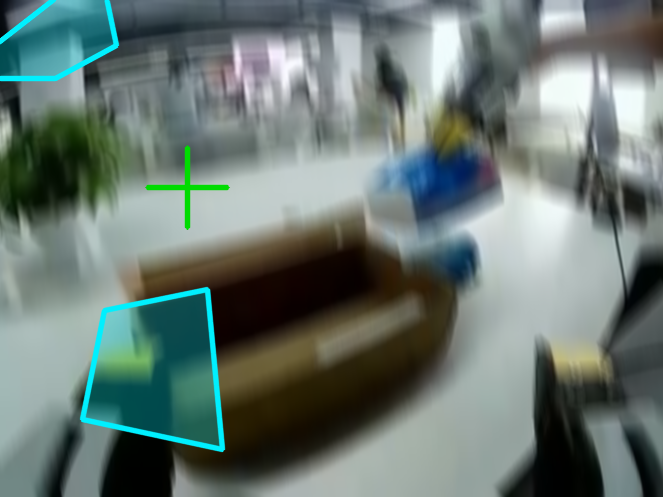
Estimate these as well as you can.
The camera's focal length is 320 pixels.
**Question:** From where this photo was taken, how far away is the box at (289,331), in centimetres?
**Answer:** 37.2

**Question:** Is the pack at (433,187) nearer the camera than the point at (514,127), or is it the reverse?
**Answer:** pack at (433,187)

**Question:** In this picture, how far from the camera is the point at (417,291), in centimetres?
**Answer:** 34.1

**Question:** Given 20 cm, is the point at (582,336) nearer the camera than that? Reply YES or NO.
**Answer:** NO

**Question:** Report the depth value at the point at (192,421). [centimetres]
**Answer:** 18.0

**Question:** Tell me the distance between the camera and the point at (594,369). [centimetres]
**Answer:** 7.3

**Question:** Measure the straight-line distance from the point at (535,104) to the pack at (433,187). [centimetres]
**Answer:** 516.0

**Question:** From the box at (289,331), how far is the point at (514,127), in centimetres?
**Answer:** 516.0

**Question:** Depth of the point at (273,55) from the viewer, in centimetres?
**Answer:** 315.2

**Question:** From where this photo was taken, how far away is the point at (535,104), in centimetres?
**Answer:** 385.9

